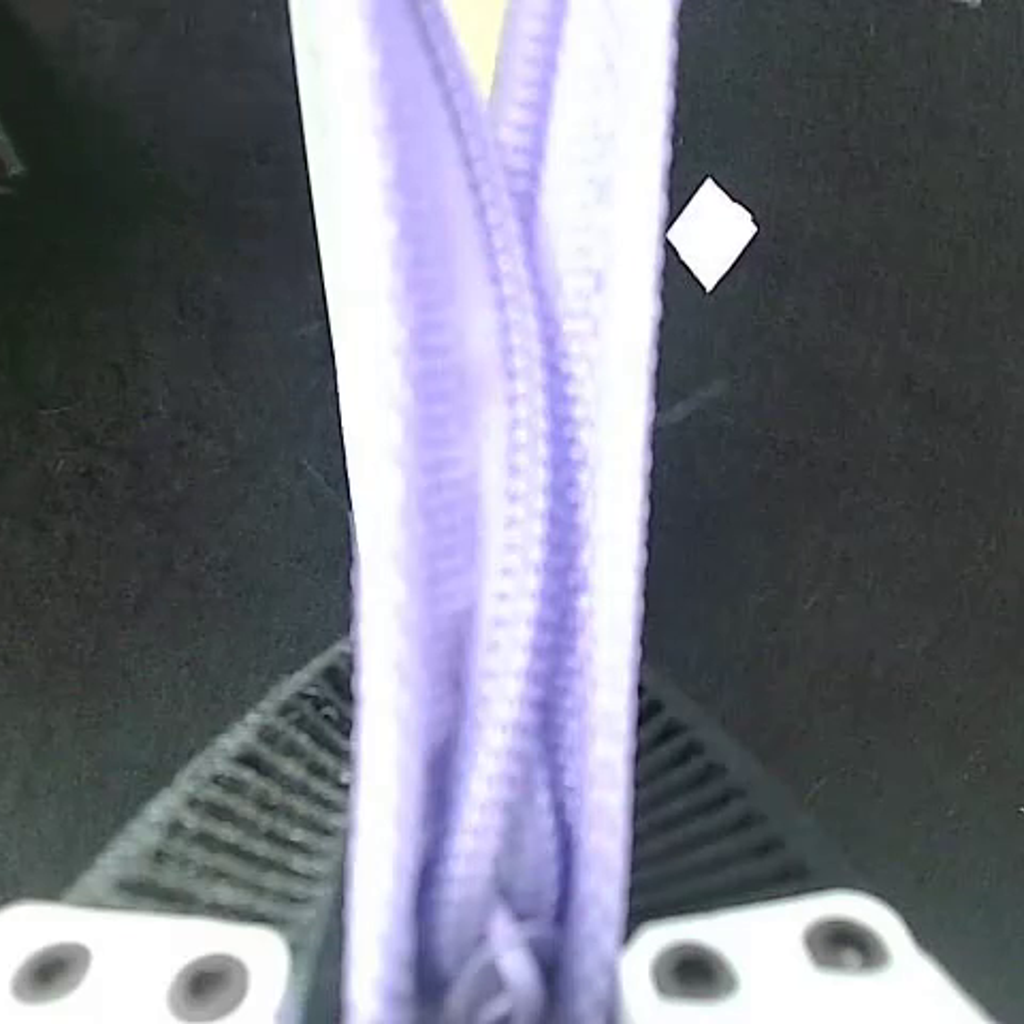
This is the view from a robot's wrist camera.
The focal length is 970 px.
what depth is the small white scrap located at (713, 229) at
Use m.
0.269 meters
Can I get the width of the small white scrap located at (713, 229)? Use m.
0.019 meters
